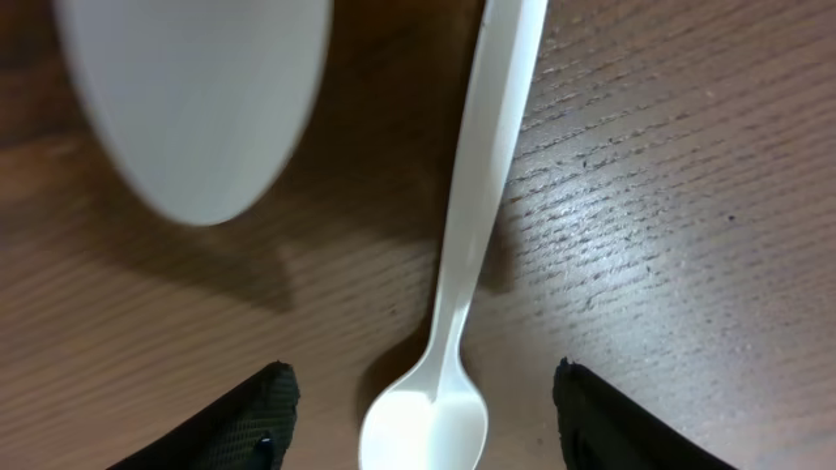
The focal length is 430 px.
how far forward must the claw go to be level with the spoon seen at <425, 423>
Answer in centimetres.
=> 1.2 cm along the approach axis.
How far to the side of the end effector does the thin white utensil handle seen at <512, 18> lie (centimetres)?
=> 1.7 cm to the right, roughly.
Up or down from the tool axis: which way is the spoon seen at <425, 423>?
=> For pointing at the spoon seen at <425, 423>, the required vertical shift in the gripper's frame is down.
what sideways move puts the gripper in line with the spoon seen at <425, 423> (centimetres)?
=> For the spoon seen at <425, 423>: 0.2 cm to the right.
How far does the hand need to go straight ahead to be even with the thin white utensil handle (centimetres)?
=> 1.1 cm or so.
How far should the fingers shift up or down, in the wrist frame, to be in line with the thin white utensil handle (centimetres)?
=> About 7.4 cm up.
